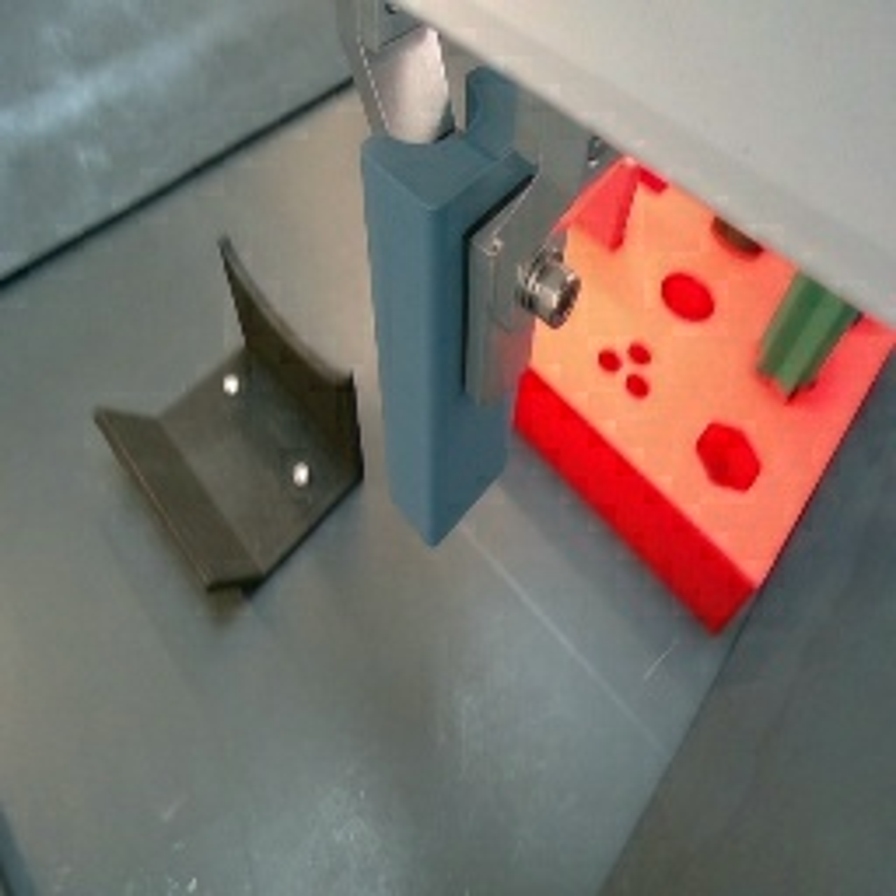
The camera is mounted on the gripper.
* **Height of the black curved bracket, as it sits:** 6.0 centimeters
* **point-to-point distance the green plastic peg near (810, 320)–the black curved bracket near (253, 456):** 32.7 centimeters
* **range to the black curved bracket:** 34.4 centimeters
